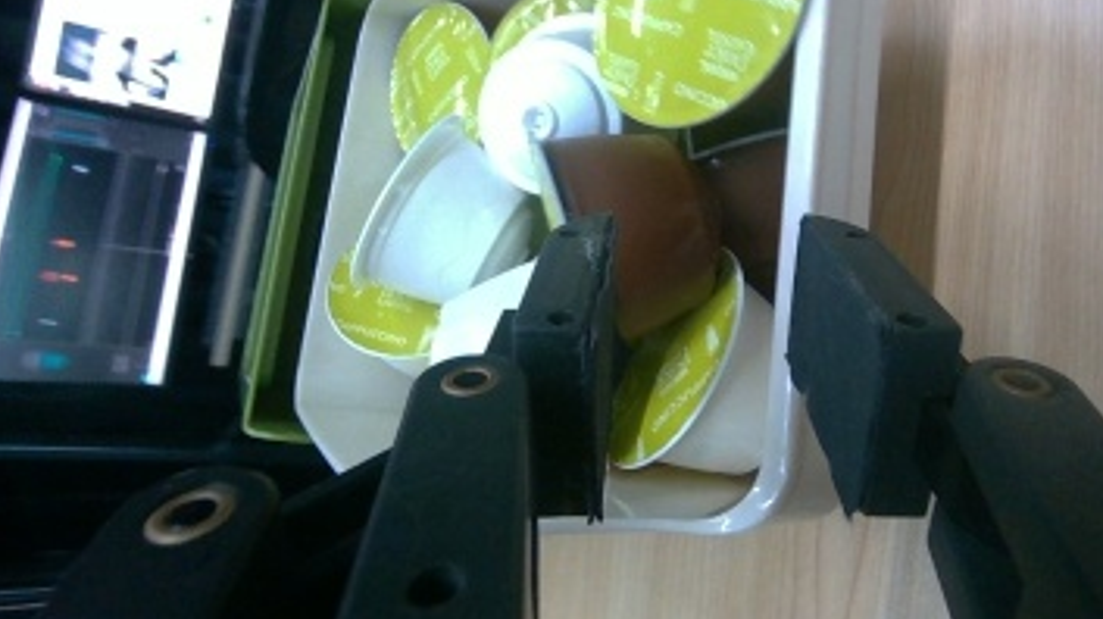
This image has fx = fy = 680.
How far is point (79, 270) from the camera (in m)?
1.461
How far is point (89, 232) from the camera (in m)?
1.475
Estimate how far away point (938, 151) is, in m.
0.165
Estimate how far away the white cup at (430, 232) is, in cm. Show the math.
Actual size ≈ 4.0 cm
Edges: (374, 279), (499, 175)
Apparent size = √((499 - 374)² + (279 - 175)²) = 163 px
Depth = focal length · actual size / apparent size = 680 · 4.0 / 163 = 16.7 cm
